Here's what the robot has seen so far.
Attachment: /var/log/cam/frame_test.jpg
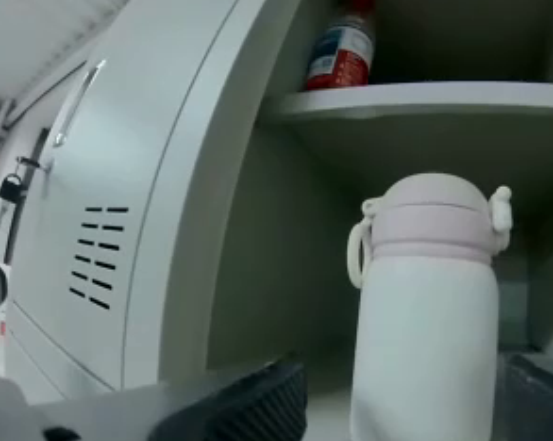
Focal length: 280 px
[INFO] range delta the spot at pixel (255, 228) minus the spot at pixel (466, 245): 140 mm
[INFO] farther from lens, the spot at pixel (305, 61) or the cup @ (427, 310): the spot at pixel (305, 61)
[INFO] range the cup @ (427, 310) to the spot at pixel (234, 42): 192 mm
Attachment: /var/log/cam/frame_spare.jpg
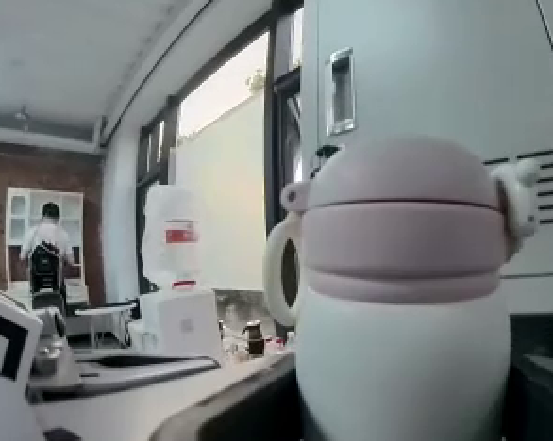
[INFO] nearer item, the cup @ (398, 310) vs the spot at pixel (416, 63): the cup @ (398, 310)
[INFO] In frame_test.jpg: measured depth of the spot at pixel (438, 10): 274 mm
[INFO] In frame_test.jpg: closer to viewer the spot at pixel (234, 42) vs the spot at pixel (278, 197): the spot at pixel (234, 42)
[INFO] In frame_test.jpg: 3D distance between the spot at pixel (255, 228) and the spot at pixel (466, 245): 169 mm
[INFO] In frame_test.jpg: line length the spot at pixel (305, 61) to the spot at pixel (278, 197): 146 mm
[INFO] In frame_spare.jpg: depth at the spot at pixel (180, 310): 1281 mm
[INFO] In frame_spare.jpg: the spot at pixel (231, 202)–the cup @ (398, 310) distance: 1948 mm
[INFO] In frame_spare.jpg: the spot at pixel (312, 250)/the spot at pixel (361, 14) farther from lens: the spot at pixel (361, 14)
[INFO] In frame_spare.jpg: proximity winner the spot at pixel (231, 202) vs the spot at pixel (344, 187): the spot at pixel (344, 187)
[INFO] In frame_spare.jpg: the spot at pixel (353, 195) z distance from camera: 64 mm
